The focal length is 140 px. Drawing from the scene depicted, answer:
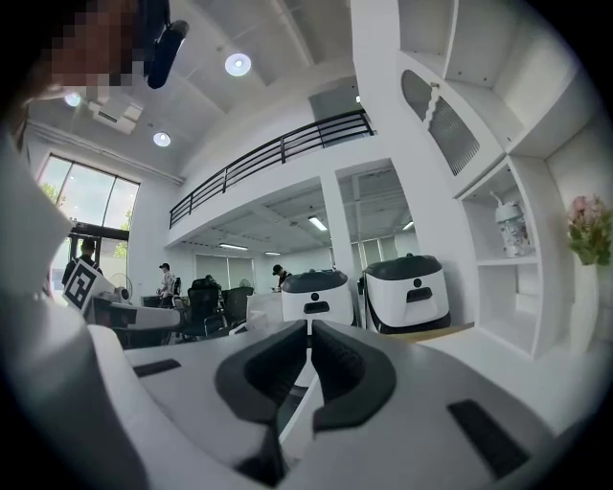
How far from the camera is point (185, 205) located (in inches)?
139.47

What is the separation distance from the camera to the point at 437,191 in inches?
32.43

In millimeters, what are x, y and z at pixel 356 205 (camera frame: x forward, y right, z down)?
(3224, 1129, -999)

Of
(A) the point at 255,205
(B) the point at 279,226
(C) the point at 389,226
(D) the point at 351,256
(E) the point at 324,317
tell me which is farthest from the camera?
(C) the point at 389,226

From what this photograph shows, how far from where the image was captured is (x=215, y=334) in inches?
57.42

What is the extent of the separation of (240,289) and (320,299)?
138.5 centimetres

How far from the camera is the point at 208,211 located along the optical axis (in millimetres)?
2757

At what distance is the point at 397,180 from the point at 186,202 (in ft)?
18.659

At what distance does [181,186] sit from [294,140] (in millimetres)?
4454

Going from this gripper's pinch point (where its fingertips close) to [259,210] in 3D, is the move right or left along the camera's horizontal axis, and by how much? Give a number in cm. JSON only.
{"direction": "left", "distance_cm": 100.5}

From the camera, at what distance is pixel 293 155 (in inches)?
91.50

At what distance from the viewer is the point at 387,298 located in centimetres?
79.3

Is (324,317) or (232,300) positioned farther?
(232,300)

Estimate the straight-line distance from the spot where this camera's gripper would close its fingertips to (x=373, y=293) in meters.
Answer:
0.969

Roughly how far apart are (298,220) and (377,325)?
3165 millimetres

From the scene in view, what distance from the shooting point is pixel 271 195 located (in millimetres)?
2227

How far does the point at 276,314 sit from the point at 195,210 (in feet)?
11.237

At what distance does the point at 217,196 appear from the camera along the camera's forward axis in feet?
8.805

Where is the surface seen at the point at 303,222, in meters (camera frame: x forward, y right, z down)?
(3.793, -0.146, -0.672)

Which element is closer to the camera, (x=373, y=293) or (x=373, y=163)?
(x=373, y=293)

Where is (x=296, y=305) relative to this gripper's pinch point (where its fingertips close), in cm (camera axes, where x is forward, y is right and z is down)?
(82.7, -7.5, 33.9)

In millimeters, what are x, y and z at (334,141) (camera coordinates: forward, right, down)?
(2104, 441, -1809)

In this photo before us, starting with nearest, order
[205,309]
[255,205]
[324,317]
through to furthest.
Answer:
[324,317] → [205,309] → [255,205]

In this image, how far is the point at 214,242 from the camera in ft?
15.442

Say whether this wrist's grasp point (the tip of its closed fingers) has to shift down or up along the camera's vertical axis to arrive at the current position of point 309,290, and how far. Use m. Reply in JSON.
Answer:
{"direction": "down", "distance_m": 0.230}

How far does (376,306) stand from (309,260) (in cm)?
562.0

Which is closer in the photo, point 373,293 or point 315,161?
point 373,293
